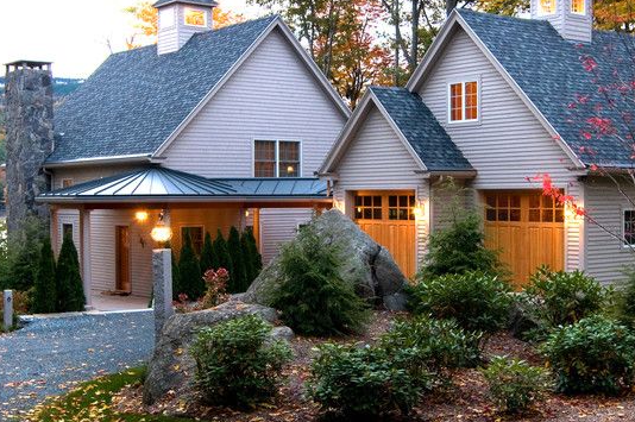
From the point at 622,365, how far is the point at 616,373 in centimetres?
13

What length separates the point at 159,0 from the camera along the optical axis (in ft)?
97.3

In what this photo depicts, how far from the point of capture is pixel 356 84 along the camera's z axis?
38.1m

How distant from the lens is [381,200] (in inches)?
928

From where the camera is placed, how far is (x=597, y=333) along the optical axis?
10190mm

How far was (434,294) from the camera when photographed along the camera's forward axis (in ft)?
45.3

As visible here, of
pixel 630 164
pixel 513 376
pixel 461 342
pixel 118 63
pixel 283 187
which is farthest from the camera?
pixel 118 63

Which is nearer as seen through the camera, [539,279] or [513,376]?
[513,376]

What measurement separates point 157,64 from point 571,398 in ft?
71.1

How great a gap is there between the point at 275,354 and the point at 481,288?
14.1 ft

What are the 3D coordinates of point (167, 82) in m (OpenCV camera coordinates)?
(-4.45, -3.80, 27.39)

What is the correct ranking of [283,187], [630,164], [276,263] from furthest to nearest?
[283,187], [630,164], [276,263]

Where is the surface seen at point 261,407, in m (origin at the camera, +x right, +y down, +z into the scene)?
(-0.63, 2.20, 10.40)

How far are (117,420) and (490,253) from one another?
28.4 feet

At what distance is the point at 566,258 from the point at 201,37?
46.8ft

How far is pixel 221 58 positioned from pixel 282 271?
1368cm

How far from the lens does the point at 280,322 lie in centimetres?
1343

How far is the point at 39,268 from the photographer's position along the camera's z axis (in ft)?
71.3

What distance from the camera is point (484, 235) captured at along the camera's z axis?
17.4 metres

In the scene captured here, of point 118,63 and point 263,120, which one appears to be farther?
point 118,63

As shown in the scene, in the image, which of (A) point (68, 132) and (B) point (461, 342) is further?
(A) point (68, 132)

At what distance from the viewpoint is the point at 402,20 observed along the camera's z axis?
119 feet

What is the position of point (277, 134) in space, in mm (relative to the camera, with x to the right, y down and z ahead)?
(-1157, -2218, 26931)
